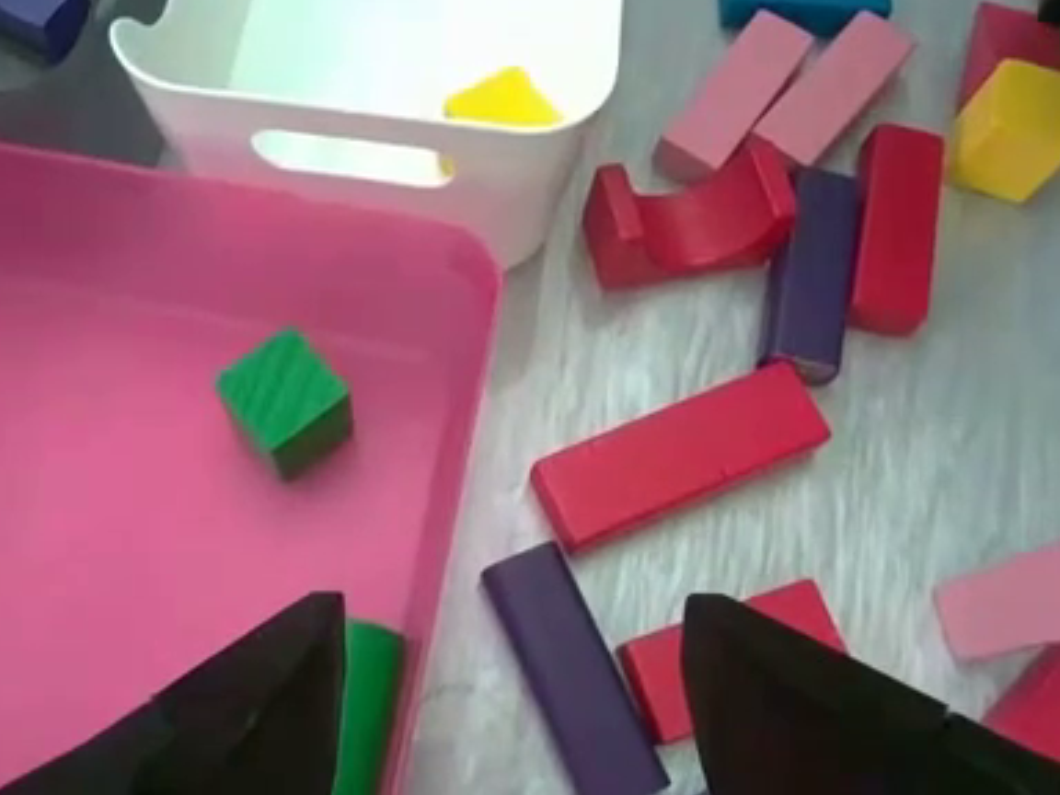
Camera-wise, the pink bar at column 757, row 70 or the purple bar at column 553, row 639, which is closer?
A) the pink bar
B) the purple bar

B

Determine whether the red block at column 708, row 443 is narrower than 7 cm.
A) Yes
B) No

A

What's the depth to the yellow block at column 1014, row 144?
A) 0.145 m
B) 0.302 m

B

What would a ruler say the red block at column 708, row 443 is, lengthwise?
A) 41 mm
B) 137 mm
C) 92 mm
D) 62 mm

C

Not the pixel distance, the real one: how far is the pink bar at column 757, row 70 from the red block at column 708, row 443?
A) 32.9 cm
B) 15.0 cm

B

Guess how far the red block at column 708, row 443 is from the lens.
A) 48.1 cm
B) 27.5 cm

B

